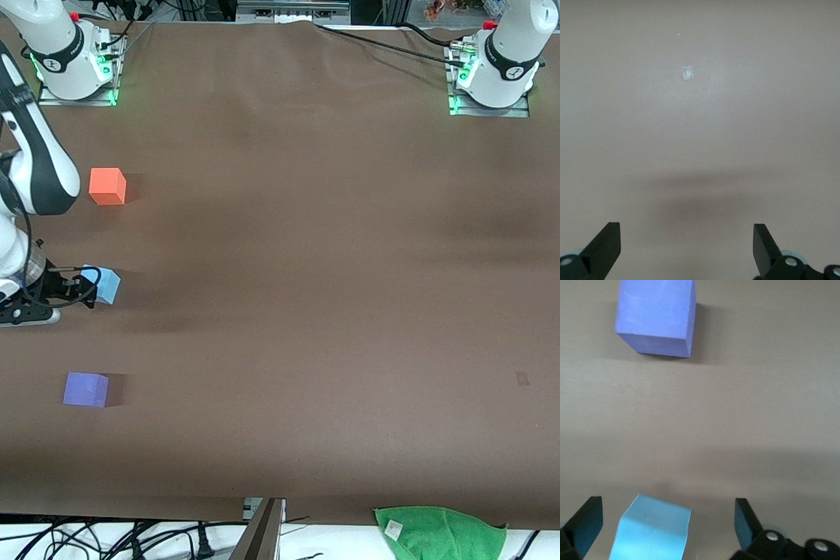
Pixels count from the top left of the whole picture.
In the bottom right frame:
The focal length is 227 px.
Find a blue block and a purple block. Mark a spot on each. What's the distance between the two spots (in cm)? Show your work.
Blue block: pixel (652, 531), depth ≈ 18.0 cm
Purple block: pixel (657, 314), depth ≈ 17.8 cm
Gap across the image ≈ 17.3 cm
Depth gap = 18.0 - 17.8 = 0.2 cm
Distance = √(gap across the image² + depth gap²) = √(17.3² + 0.2²) = 17.3 cm
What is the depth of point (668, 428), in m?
0.245
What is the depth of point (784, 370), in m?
0.235
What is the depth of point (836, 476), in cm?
23.6
